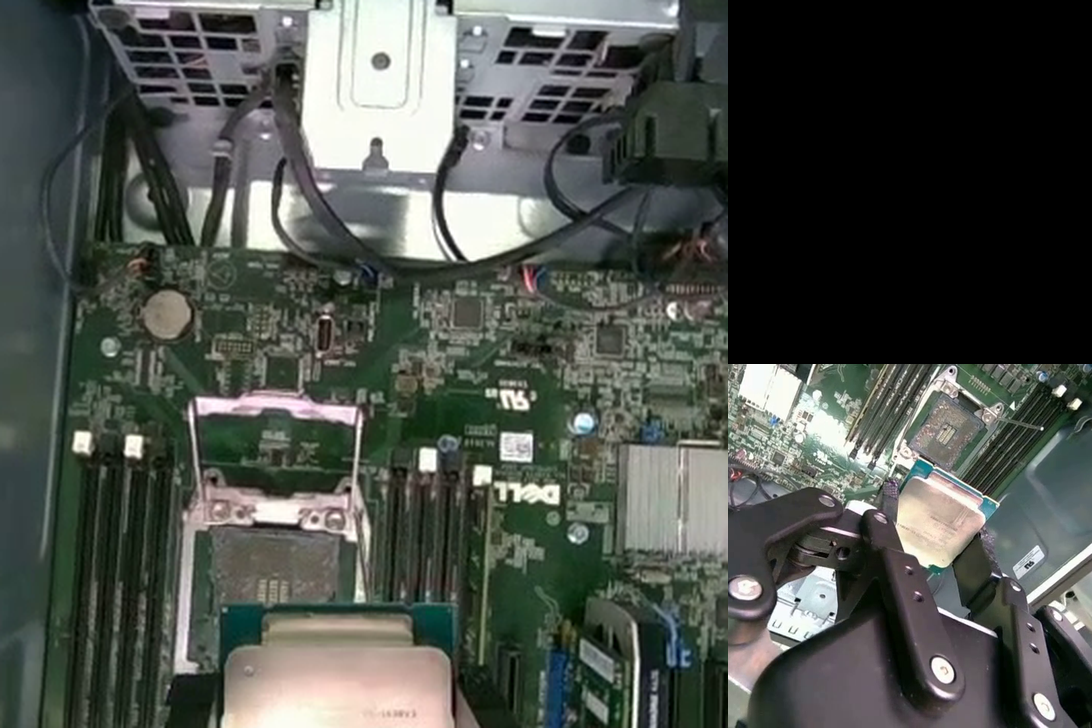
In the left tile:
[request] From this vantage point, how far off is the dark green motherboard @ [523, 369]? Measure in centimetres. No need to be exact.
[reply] 34 centimetres
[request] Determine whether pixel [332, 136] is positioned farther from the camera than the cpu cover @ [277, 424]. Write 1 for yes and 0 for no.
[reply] 0
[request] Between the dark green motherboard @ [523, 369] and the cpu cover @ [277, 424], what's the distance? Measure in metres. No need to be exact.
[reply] 0.10 metres
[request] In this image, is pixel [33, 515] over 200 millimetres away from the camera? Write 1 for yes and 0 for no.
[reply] 1
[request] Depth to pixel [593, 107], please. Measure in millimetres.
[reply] 338 millimetres
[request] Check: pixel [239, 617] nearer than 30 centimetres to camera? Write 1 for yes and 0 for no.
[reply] 1
